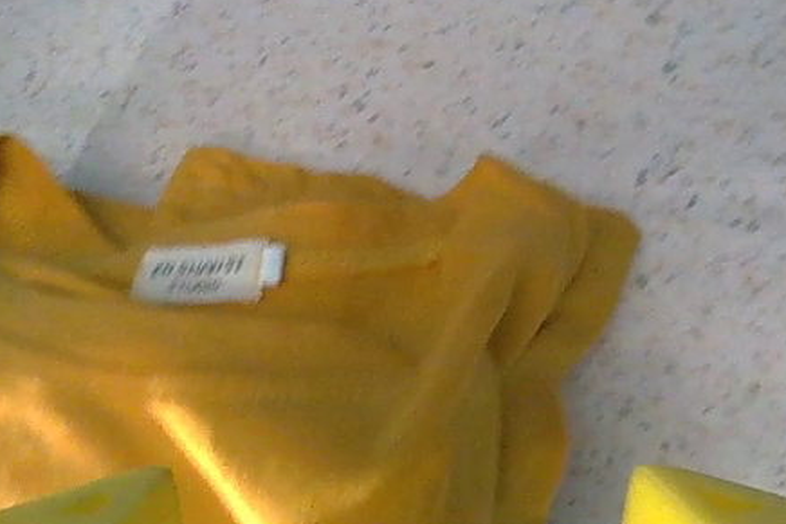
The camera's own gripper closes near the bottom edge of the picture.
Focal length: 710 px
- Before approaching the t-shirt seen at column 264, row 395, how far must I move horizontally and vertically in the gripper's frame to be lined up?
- Left: 2.9 centimetres, then down: 2.4 centimetres.
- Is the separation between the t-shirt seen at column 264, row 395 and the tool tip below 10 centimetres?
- Yes.
